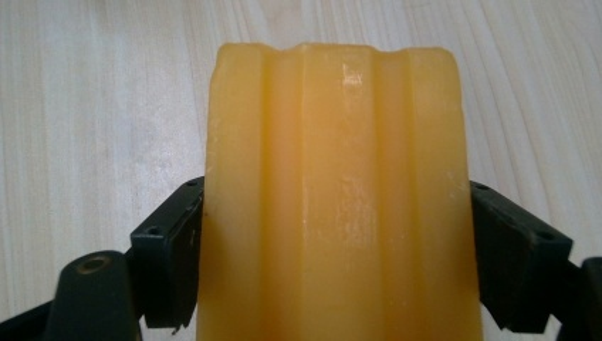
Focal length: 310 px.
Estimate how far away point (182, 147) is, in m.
0.17
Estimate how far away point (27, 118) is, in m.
0.17
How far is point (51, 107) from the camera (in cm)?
17.0
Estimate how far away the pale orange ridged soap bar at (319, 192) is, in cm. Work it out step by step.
Real size: about 6.5 cm
Endpoints: (205, 192), (469, 192)
Size in pixels = 469 - 205 = 264 px
Depth = focal length * real size / size in pixels = 310 * 6.5 / 264 = 7.6 cm
